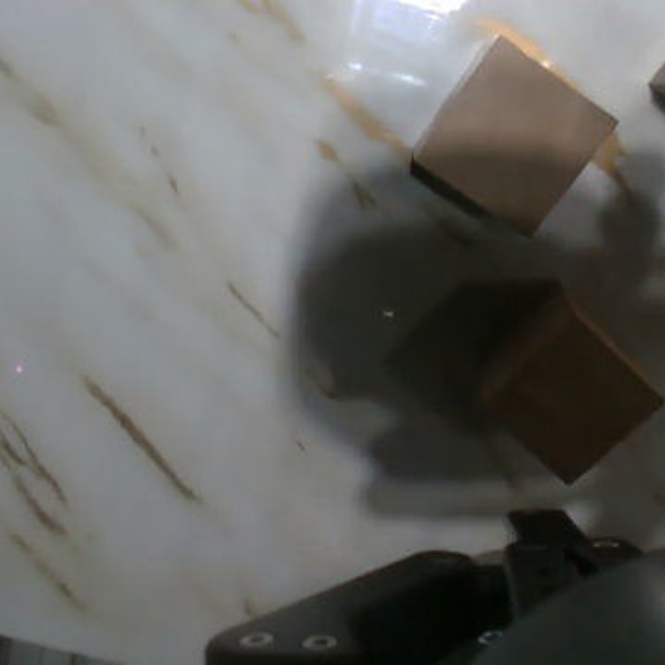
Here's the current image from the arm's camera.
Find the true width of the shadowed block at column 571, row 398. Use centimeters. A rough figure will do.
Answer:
approx. 7 centimeters
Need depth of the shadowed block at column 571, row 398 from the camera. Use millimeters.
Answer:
approx. 367 millimeters
